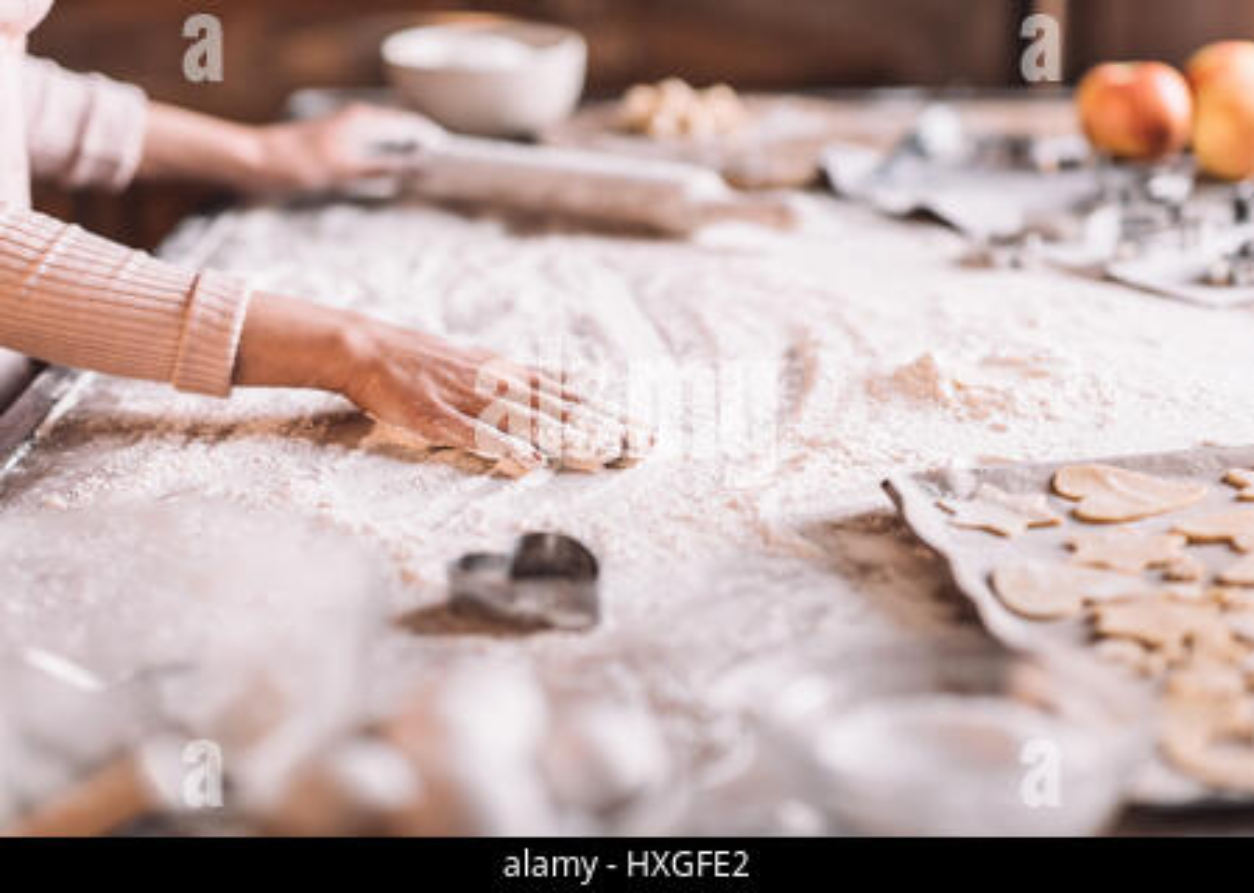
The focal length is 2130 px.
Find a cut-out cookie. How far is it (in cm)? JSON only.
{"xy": [1059, 587], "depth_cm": 101.3}
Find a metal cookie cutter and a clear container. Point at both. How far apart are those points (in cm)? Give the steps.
Metal cookie cutter: pixel (532, 584), depth ≈ 103.2 cm
Clear container: pixel (950, 740), depth ≈ 88.6 cm
Difference across the image ≈ 18.9 cm
Depth difference = 103.2 − 88.6 = 14.6 cm
Total distance = √(difference across the image² + depth difference²) = √(18.9² + 14.6²) = 23.9 cm
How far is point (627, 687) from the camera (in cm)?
97.6
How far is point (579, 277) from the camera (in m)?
1.47
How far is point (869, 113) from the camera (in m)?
1.88
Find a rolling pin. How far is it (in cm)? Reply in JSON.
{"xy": [582, 185], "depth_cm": 159.3}
